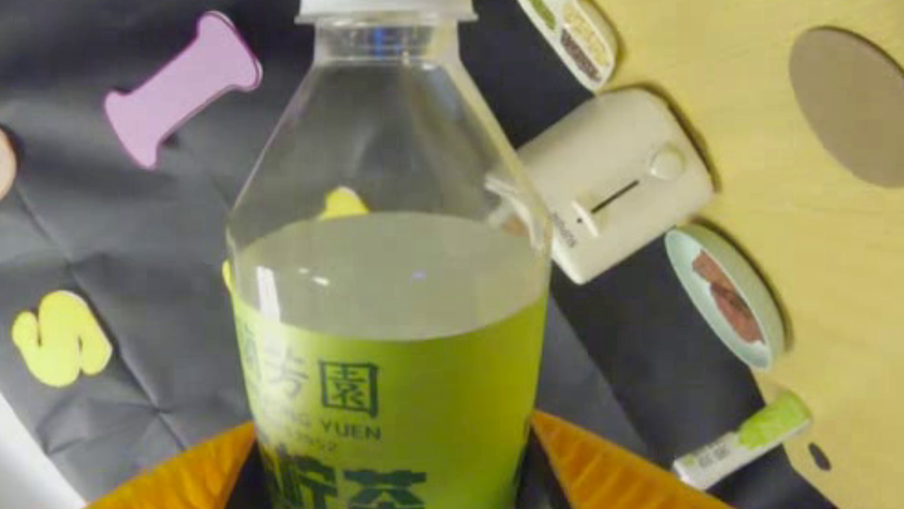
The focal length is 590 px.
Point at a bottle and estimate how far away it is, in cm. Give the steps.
Pixel: (386, 225)
Endpoints: (232, 284), (546, 284)
Size in the image = 546 - 232 = 314 px
Real size ≈ 4.9 cm
Depth = focal length × real size / size in the image = 590 × 4.9 / 314 = 9.2 cm
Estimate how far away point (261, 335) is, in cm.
8.8
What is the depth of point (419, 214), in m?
0.086
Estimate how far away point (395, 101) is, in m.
0.090
